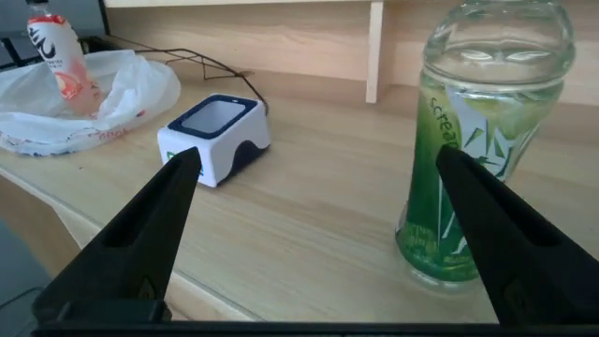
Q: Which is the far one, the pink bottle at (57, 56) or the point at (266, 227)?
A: The pink bottle at (57, 56)
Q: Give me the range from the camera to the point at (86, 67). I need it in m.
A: 0.595 m
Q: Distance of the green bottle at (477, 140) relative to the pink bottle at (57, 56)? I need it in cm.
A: 68.7 cm
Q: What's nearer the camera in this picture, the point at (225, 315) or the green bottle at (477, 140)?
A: The green bottle at (477, 140)
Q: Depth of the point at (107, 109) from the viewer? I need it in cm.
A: 56.5 cm
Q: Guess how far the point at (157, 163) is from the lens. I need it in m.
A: 0.438 m
